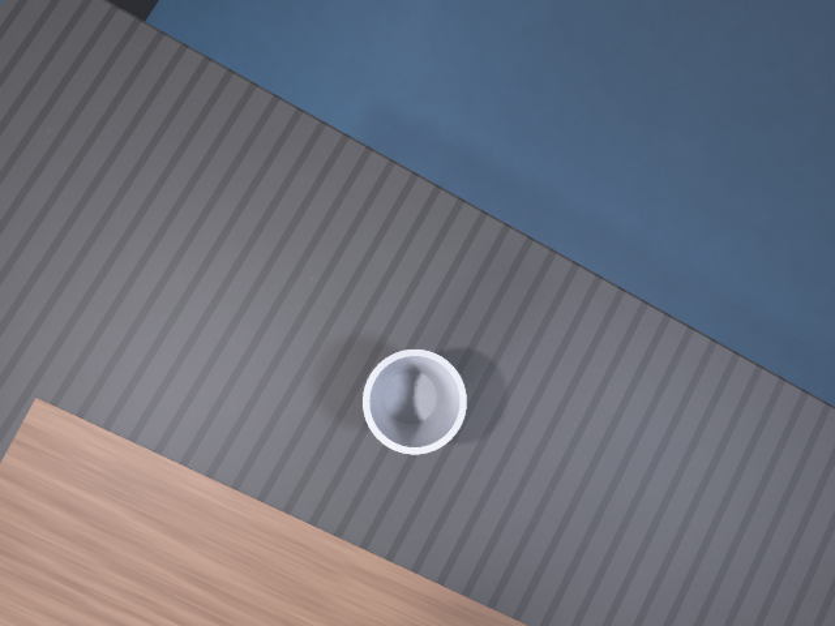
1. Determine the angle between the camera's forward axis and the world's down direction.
approximately 7 degrees
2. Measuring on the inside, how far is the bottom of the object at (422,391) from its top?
approximately 4.3 cm
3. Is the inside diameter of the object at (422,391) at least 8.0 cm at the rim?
no
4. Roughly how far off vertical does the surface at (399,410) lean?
approximately 89 degrees
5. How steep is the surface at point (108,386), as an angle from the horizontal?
approximately 0 degrees
